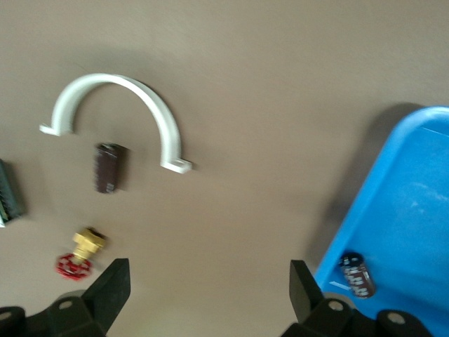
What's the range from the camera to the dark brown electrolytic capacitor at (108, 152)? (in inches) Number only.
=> 13.4
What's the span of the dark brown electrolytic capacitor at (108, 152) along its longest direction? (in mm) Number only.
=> 65
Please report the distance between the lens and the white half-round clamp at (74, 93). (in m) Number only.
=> 0.328
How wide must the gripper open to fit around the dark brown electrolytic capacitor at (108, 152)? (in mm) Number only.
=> 27
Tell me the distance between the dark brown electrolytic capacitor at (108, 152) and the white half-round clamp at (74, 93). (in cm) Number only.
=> 8.2
